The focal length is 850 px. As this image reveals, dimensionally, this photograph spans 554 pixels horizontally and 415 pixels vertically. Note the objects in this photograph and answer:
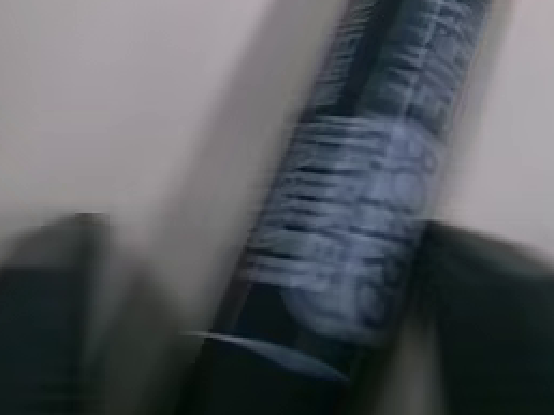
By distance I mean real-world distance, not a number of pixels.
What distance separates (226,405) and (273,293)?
0.040 feet

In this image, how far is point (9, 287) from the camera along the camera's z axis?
7.6cm

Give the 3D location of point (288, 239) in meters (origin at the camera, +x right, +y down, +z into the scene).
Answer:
(0.001, 0.003, 0.090)

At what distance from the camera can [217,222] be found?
4.20 inches

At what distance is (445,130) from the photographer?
102 millimetres

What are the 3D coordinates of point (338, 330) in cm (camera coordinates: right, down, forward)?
(0.6, 1.2, 8.6)

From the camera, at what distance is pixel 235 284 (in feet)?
0.296

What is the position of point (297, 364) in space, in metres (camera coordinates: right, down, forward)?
(0.002, 0.015, 0.085)

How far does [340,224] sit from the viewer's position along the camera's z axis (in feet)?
0.296

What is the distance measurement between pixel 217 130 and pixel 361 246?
1.21 inches

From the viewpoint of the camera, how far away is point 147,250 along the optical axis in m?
0.104

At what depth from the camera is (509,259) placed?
0.084 metres

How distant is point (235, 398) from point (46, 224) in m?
0.029

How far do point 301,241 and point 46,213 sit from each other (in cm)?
3.4

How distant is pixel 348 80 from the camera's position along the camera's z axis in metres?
0.100

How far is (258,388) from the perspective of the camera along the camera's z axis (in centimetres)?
8.4
